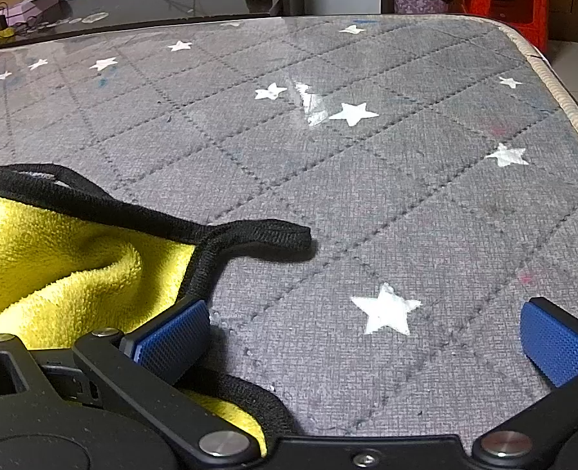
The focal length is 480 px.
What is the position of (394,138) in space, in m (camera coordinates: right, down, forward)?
(0.052, -0.048, 0.231)

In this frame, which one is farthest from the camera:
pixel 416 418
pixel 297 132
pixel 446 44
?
pixel 446 44

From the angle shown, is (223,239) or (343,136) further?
(343,136)

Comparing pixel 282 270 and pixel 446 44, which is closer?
pixel 282 270

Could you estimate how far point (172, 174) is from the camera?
0.745ft

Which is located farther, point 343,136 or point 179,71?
point 179,71

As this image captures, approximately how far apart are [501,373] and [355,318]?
0.166 ft

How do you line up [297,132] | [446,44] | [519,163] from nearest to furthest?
[519,163] → [297,132] → [446,44]

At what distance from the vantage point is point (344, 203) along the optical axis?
0.198 metres

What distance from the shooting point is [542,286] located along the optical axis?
0.153m

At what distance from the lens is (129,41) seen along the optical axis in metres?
0.382

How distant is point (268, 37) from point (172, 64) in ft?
0.254

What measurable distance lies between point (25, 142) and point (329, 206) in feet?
0.679

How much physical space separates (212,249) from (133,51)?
256 millimetres

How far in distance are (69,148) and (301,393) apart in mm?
202

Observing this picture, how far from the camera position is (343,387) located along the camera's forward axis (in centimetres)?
13.8

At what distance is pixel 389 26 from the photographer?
348 millimetres

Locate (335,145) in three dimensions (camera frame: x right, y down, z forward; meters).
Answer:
(0.022, -0.043, 0.230)

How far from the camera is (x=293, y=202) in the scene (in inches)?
7.97

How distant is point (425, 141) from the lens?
0.226 m

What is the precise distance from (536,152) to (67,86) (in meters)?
0.322

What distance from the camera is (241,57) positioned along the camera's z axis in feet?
1.063

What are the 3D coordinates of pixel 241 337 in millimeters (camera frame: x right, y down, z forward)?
(-16, 33, 156)
